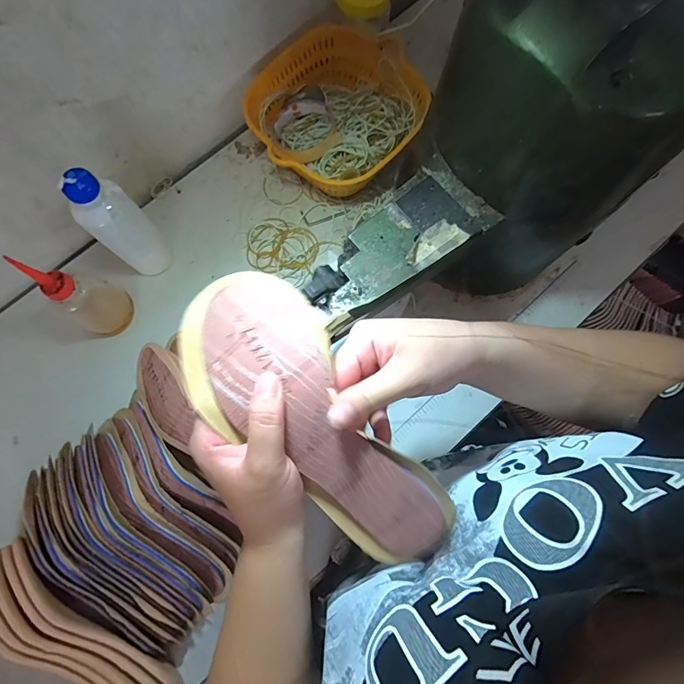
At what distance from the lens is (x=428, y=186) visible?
14.47 inches

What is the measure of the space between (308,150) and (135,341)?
330mm

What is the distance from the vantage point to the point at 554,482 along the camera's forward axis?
0.802ft

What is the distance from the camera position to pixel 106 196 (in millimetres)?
404

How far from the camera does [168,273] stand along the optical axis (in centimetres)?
54.0

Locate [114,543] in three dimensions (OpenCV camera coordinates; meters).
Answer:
(-0.242, 0.215, 0.428)

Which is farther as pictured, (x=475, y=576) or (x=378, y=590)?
(x=378, y=590)

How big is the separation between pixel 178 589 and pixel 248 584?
0.697 ft

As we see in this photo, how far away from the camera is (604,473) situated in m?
0.235

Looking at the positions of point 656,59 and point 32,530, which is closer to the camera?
point 656,59

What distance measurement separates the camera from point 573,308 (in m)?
0.540

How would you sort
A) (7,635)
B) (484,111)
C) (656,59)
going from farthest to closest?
(7,635), (484,111), (656,59)

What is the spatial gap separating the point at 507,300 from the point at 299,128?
1.171 ft

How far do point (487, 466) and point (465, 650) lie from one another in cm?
14.7

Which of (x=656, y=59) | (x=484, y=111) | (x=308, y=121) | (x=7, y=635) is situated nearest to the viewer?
(x=656, y=59)

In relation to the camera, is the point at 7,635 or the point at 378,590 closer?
the point at 378,590

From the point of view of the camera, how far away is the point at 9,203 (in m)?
0.432

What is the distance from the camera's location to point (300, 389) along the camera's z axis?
26.7 centimetres

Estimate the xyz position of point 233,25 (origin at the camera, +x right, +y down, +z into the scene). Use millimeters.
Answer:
(-123, -360, 456)

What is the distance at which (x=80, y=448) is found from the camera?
46.0 centimetres

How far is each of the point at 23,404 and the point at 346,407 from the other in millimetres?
474

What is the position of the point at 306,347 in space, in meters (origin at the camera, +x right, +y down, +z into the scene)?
(-0.024, 0.003, 0.270)

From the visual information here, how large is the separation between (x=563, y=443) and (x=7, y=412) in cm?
61.7
